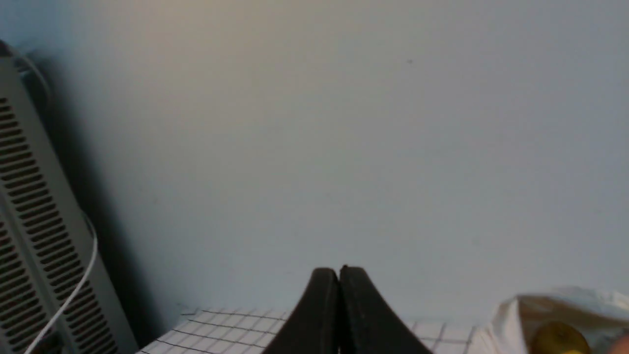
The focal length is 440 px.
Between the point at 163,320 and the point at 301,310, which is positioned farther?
the point at 163,320

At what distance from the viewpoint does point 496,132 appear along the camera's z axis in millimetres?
555

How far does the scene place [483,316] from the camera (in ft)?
2.181

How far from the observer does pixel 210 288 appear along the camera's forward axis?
987 millimetres

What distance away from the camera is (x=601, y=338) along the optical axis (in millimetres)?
414

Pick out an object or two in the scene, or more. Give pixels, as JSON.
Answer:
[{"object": "white cable", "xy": [73, 295]}, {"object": "bag", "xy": [521, 314]}]

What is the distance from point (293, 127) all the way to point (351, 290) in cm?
62.3

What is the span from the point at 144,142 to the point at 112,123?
95mm

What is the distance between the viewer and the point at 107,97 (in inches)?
36.28

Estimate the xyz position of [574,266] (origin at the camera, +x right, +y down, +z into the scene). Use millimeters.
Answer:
(319, 103, 570)

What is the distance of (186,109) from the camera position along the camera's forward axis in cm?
81.6

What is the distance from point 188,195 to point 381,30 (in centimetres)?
52.6

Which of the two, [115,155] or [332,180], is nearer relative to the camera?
[332,180]

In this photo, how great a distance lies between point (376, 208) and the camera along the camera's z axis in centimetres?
68.7

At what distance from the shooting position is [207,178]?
0.857 m

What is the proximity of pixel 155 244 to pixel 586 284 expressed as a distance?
0.857 meters

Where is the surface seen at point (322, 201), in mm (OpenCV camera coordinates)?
(-2, 27, 736)

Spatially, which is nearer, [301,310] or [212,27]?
[301,310]
